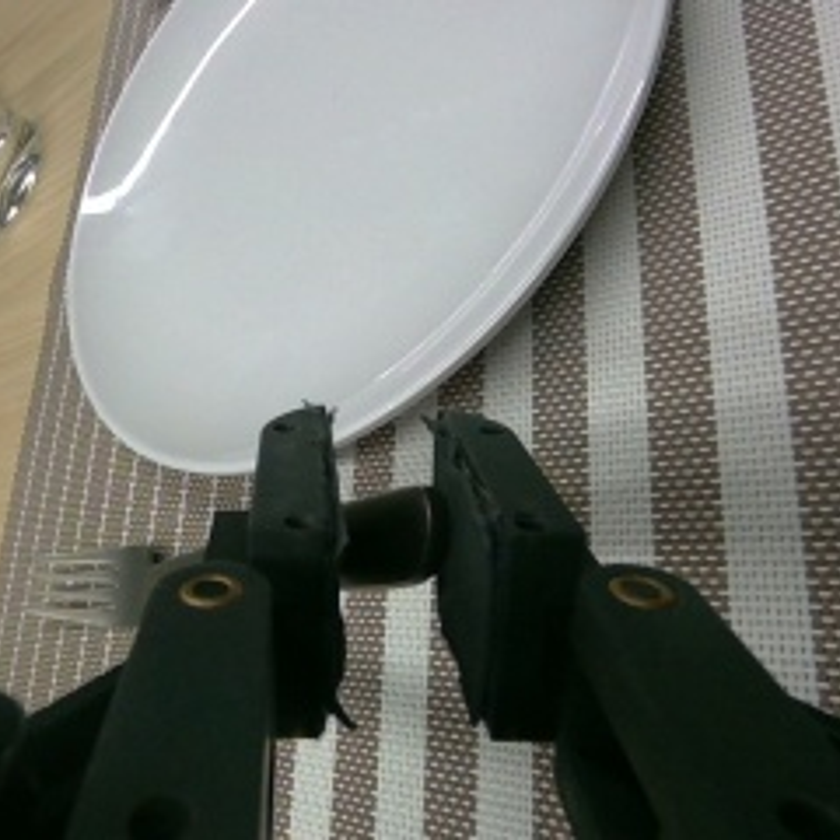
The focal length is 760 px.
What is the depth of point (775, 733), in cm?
5.1
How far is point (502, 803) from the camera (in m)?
0.138
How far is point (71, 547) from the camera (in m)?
0.250
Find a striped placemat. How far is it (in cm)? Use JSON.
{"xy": [771, 365], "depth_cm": 13.0}
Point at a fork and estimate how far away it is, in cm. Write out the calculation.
Location: (96, 586)
Opposite edges: (115, 547), (115, 624)
Size in the image = 624 - 547 = 77 px
Physical size ≈ 2.3 cm
Depth = focal length * physical size / size in the image = 760 * 2.3 / 77 = 22.7 cm
